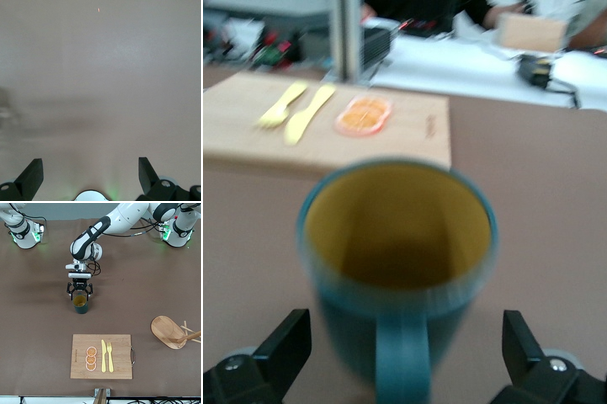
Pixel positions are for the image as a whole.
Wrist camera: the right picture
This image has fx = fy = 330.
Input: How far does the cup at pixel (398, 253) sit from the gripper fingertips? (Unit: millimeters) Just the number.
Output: 42
